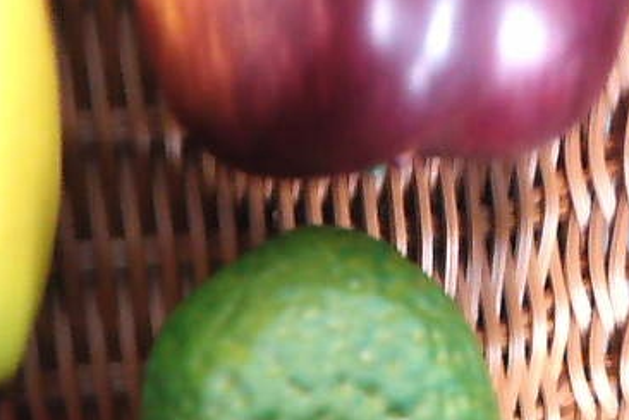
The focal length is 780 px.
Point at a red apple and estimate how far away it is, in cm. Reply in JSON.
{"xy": [334, 28], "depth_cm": 8.9}
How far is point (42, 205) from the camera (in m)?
0.109
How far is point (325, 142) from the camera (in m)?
0.099
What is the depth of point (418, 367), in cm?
8.9
